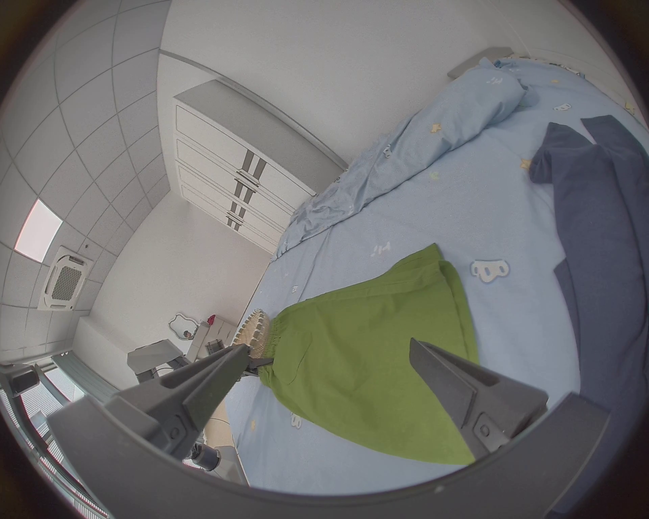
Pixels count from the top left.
Give me the depth of the spot at (177, 193). Use metres. Tell me briefly. -> The spot at (177, 193) sits about 2.9 m away.
What's farther from the viewpoint: the spot at (298, 179) or the spot at (365, 393)? Tell me briefly. -> I'd go with the spot at (298, 179).
Which one is less deep in the scene, the spot at (356, 392) or the spot at (342, 293)? Tell me briefly. -> The spot at (356, 392) is in front.
How far does the camera sit from the spot at (227, 235), in metres? Tell me briefly. -> It's 3.2 m away.
Checking: how far is the spot at (247, 174) from my camera right now, in metres? Tell me briefly. -> That's 1.4 m.
Measure how far the spot at (247, 174) and the spot at (177, 193) are from each other. Use metres. Tell me briefly. -> They're about 3.0 m apart.
Estimate the distance that separates the spot at (356, 392) and the spot at (342, 293). Use metres. Tell me briefly. -> Close to 0.2 m.
